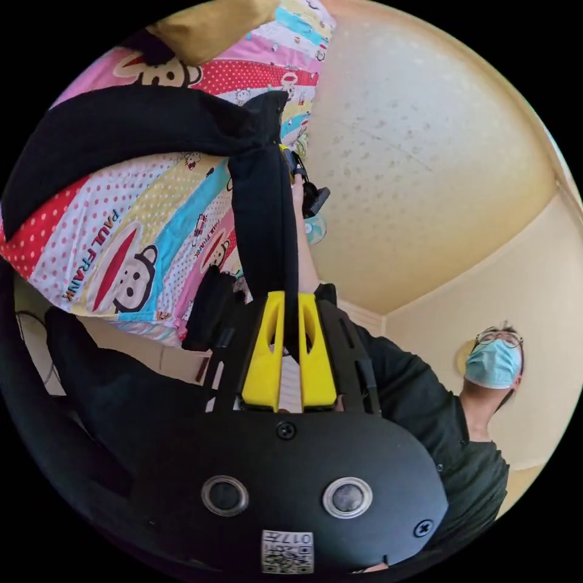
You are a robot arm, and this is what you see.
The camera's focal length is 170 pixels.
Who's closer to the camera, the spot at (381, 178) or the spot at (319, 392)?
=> spot at (319, 392)
